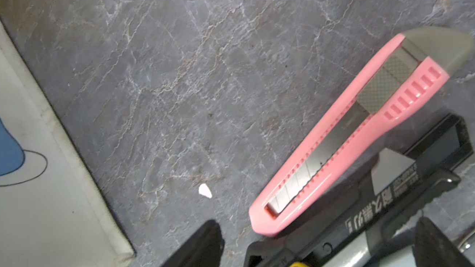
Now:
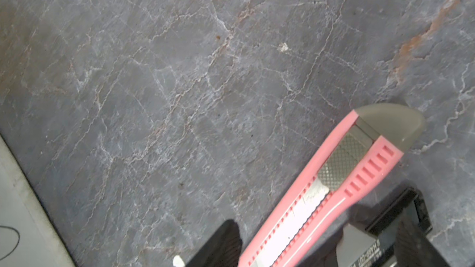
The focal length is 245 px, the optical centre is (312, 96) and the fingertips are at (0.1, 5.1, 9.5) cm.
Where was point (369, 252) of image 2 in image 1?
[405, 175]
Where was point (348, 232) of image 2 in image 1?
[385, 155]
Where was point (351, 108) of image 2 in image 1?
[394, 35]
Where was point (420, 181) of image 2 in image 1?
[461, 110]
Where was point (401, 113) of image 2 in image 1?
[450, 36]
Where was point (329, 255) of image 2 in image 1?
[363, 178]
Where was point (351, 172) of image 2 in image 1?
[393, 95]
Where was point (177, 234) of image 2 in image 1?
[204, 163]
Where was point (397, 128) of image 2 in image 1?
[444, 51]
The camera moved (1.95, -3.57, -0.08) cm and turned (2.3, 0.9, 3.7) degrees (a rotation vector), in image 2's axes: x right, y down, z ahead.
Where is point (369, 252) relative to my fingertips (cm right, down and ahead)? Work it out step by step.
Same point in image 1: (405, 175)
Lens distortion: small
With the camera's turn undone = (405, 175) rotated by (-2.3, -0.9, -3.7) degrees = (407, 179)
Shift in y = 179 - 252 = -73 px
Pixels from centre = 179 - 96 = 83 px
Depth = (focal length · move down - pixels from centre · move ahead) / shift = (245 · (-3.57) - 83 · (-0.08)) / (-73) = (-874.65 - (-6.64)) / (-73) = -868.01 / (-73) = 11.9 cm
Right of the camera ≈ 2.7 cm
Down from the camera ≈ 7.1 cm
From the fingertips = (right, down, depth) - fingertips = (2.7, 7.1, 11.9) - (0.1, 5.1, 9.5) = (2.6, 2.0, 2.4) cm
Is that point where the fingertips would close? no
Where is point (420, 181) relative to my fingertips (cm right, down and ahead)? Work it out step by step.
Same point in image 1: (461, 110)
Lens distortion: small
With the camera's turn undone = (461, 110) rotated by (-2.3, -0.9, -3.7) degrees = (457, 110)
Shift in y = 110 - 181 = -71 px
Pixels from centre = 110 - 96 = 14 px
Depth = (focal length · move down - pixels from centre · move ahead) / shift = (245 · (-3.57) - 14 · (-0.08)) / (-71) = (-874.65 - (-1.12)) / (-71) = -873.53 / (-71) = 12.3 cm
Right of the camera ≈ 5.4 cm
Down from the camera ≈ 4.0 cm
From the fingertips = (right, down, depth) - fingertips = (5.4, 4.0, 12.3) - (0.1, 5.1, 9.5) = (5.3, -1.1, 2.8) cm
Is that point where the fingertips would close? no
